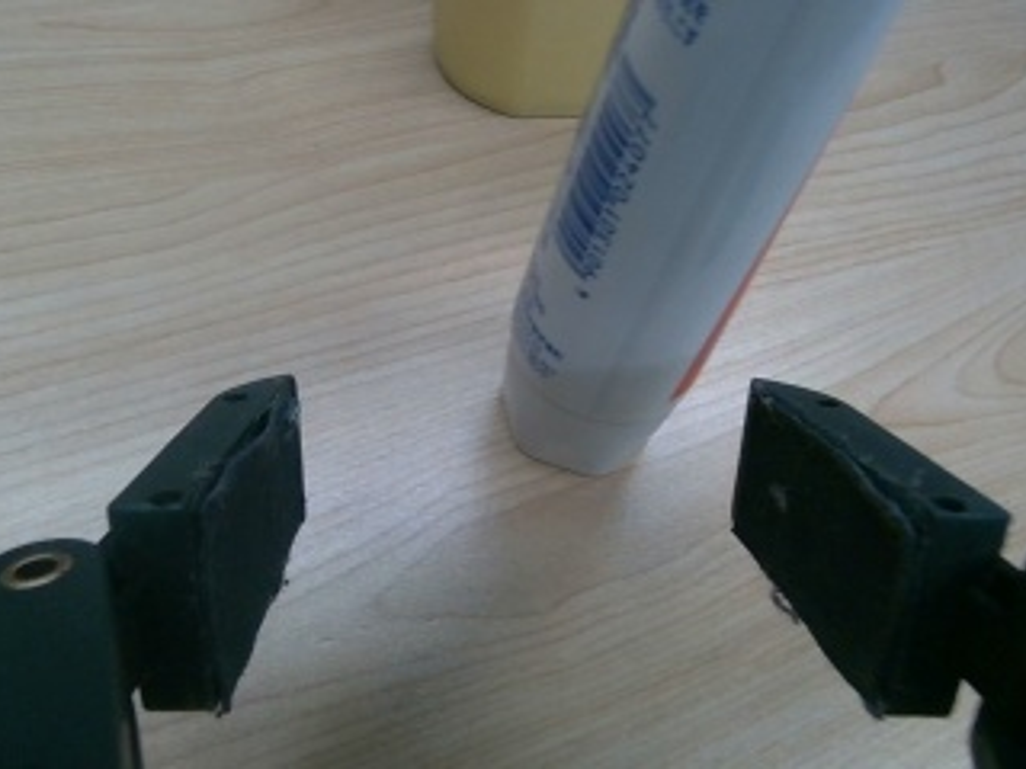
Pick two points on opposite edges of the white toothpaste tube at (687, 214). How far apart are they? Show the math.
Physical size: about 3.0 cm
Opposite edges: (573, 157), (762, 252)
Apparent size = sqrt((762 - 573)^2 + (252 - 157)^2) = 212 px
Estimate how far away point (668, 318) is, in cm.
10.6
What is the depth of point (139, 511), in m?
0.065
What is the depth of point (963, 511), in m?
0.066
